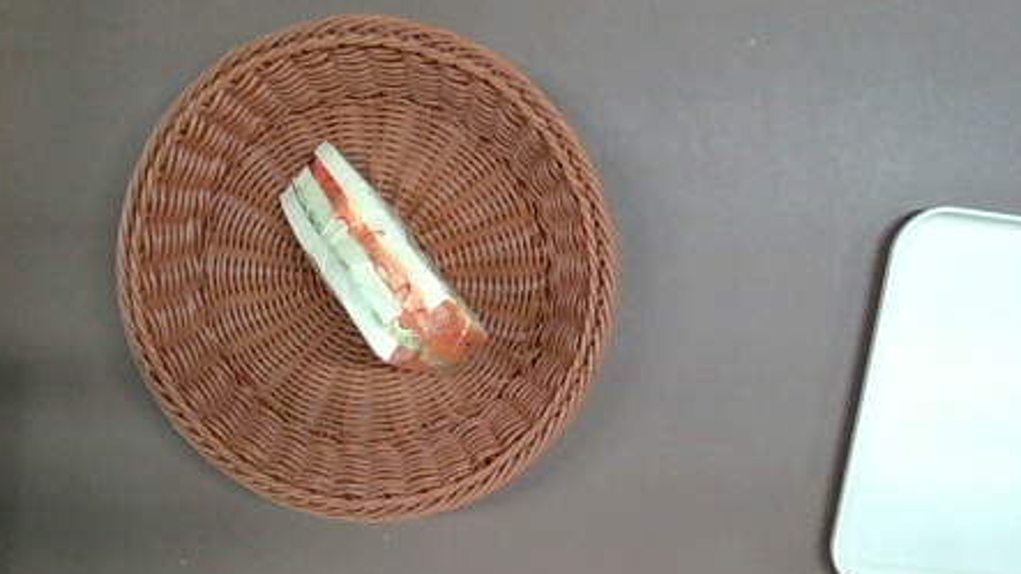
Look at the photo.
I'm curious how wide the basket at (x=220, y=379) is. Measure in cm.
It measures about 29.8 cm.
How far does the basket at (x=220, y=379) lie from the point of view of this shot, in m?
Its depth is about 0.574 m.
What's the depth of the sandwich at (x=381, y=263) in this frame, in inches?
Roughly 19.0 in from the viewpoint.
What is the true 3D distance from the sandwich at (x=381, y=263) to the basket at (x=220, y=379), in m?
The distance is about 0.159 m.
